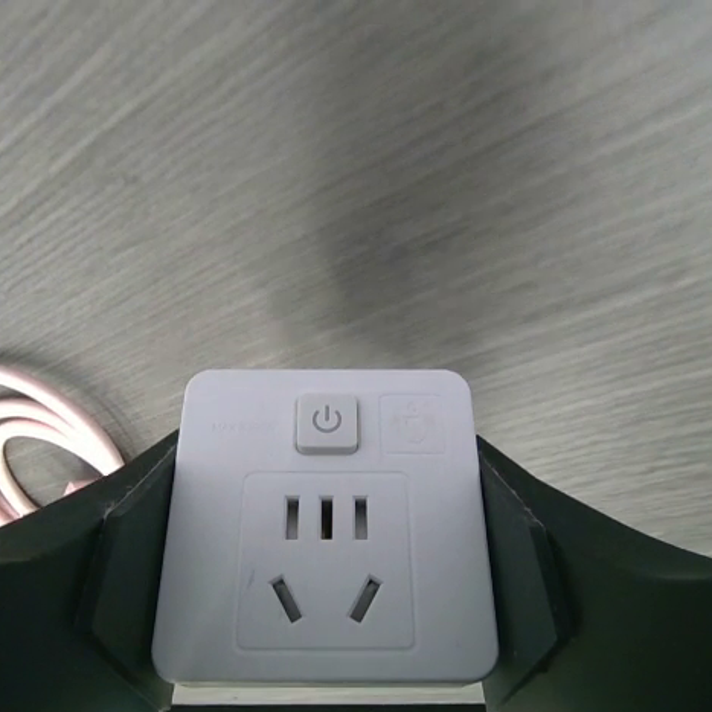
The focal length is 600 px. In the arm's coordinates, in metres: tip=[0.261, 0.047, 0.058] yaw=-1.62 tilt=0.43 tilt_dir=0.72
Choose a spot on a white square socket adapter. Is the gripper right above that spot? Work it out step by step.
White square socket adapter: at (328, 555)
Where the gripper would land: (331, 437)
Gap right in the image: about 0.014 m
Gap up in the image: about 0.009 m, ignoring height (the point only appears below the landing spot because of the viewpoint)
Image right, in the arm's axes = (cos(yaw), sin(yaw)) = (cos(-1.62), sin(-1.62)) = (-0.049, -0.999)
Image up, in the arm's axes = (-sin(yaw), cos(yaw)) = (0.999, -0.049)
Move = gap right * image right + gap up * image up = 0.014 * (-0.049, -0.999) + 0.009 * (0.999, -0.049) = (0.008, -0.014) m
New position = tip + move = (0.261, 0.047) + (0.008, -0.014) = (0.269, 0.033) m
Distance to move = sqrt(0.008^2 + (-0.014)^2) = 0.016 m
Lined up (within 0.02 m)? 0.016 < 0.02, so yes
